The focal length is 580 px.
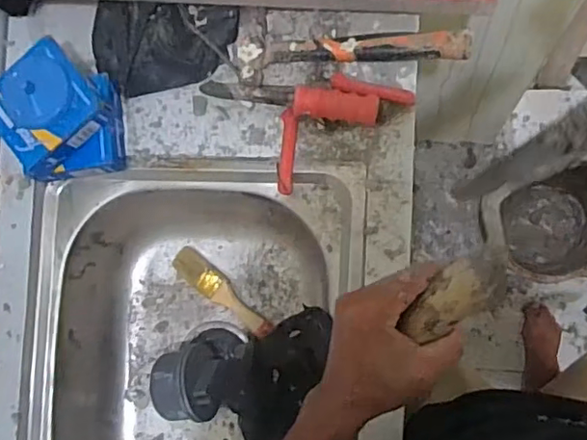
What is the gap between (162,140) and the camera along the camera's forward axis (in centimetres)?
69.3

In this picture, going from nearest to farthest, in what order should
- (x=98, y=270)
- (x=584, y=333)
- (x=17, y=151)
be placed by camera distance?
(x=17, y=151) → (x=98, y=270) → (x=584, y=333)

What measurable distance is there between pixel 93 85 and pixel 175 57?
0.102 metres

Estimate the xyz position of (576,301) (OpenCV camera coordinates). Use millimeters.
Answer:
(685, 198, 1371)

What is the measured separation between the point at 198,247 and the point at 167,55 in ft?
0.851

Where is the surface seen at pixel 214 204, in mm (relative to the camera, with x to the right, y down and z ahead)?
(-106, -20, 794)

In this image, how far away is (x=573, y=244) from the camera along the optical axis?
1.358 metres

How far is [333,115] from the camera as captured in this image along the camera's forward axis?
62.9 centimetres

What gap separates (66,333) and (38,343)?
0.159 feet

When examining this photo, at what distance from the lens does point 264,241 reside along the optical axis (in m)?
0.788

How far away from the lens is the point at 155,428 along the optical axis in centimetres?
78.2

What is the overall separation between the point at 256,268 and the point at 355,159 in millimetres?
225

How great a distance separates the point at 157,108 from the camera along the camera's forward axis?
2.300ft

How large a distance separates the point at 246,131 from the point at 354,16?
0.177 meters

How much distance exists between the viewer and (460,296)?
385 mm

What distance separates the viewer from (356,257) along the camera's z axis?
642 mm

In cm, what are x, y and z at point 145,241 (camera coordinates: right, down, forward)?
(-20.1, 3.0, 79.8)

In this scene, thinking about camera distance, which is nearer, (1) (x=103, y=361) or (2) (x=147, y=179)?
(2) (x=147, y=179)

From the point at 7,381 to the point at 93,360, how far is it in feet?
0.355

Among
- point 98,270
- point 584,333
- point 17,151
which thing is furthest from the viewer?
point 584,333

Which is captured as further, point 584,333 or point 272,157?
point 584,333

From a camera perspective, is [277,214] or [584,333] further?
[584,333]

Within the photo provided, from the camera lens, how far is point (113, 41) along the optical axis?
0.679 metres
